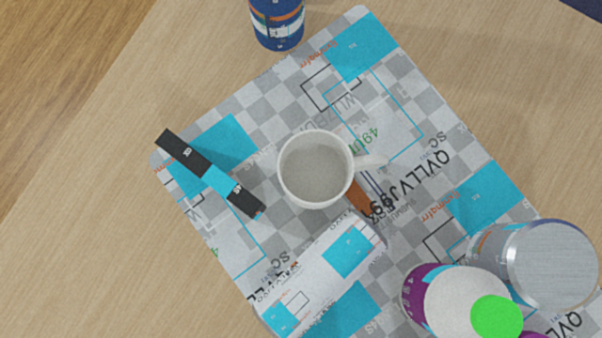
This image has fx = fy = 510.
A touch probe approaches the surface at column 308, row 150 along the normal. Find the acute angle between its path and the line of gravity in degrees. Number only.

0

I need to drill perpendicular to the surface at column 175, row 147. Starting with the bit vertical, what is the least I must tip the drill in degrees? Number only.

0

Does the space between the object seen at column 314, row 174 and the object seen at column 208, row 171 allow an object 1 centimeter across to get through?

Yes

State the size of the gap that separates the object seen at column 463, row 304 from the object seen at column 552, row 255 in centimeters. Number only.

1

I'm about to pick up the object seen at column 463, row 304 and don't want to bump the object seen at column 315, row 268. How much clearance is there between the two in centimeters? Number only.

3

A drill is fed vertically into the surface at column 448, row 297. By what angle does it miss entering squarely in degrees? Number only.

62

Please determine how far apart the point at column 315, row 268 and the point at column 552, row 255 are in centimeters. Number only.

19

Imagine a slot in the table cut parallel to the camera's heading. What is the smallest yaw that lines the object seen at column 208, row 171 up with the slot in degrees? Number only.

52

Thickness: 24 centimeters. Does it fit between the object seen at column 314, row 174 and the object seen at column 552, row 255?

No

